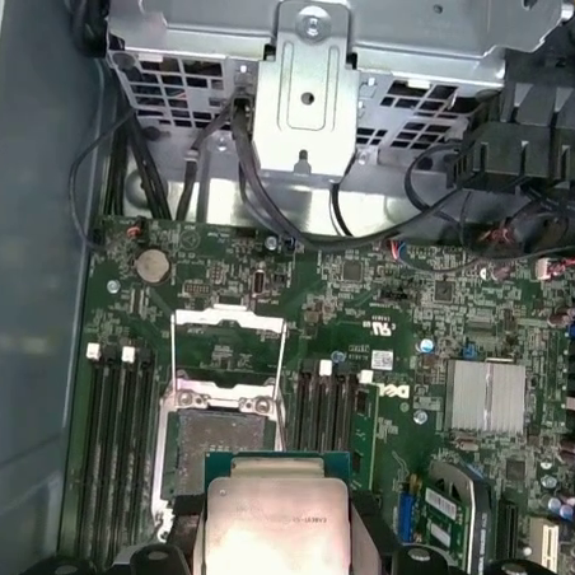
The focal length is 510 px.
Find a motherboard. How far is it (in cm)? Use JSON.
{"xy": [232, 340], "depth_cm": 31.0}
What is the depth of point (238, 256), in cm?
31.4
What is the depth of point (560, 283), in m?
0.316
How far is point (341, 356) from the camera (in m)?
0.302
